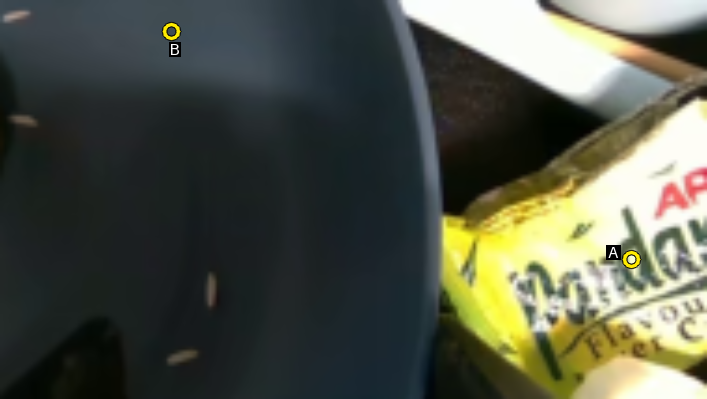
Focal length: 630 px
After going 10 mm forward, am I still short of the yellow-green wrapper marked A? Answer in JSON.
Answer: {"answer": true}
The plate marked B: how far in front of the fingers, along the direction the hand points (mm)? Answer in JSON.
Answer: {"answer_mm": 56}
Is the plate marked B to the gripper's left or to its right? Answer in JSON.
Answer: {"answer": "left"}
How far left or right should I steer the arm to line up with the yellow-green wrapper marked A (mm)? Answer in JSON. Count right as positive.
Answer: {"right_mm": 70}
